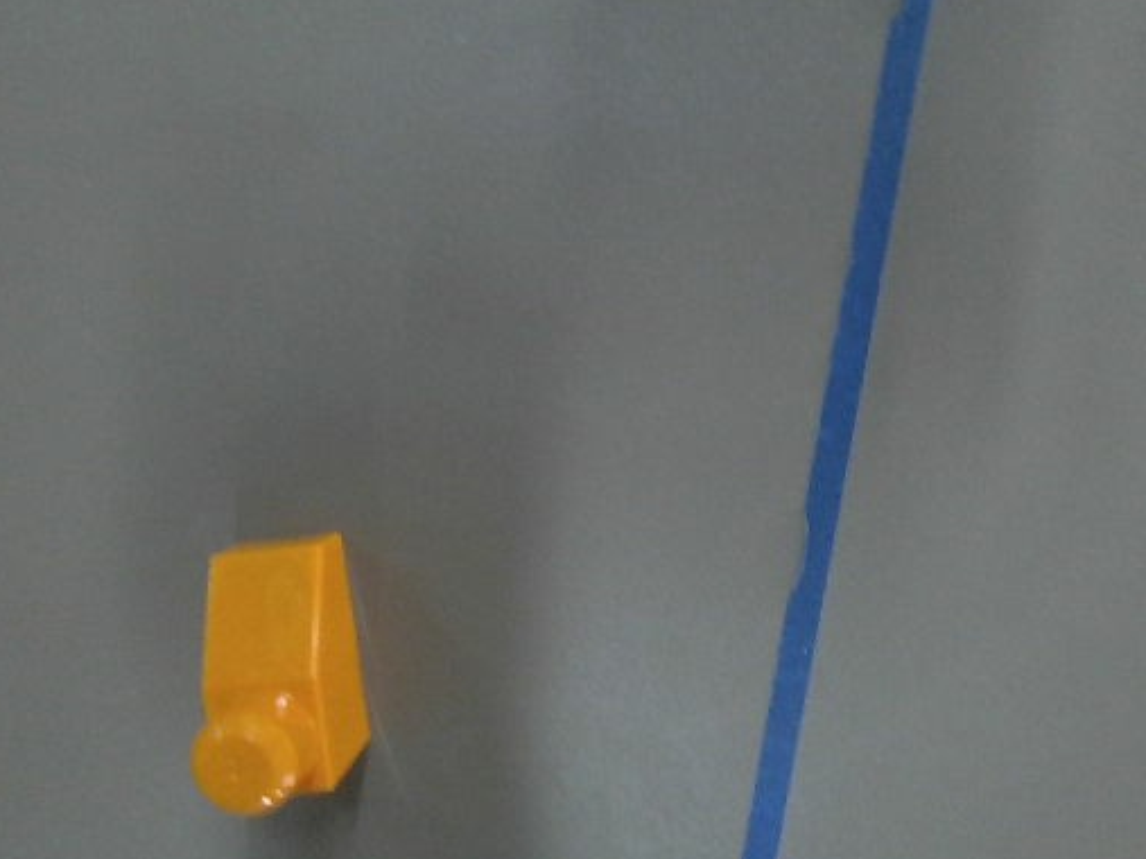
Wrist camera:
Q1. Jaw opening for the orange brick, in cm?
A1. approx. 4.3 centimeters

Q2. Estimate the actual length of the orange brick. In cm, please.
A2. approx. 6.7 centimeters

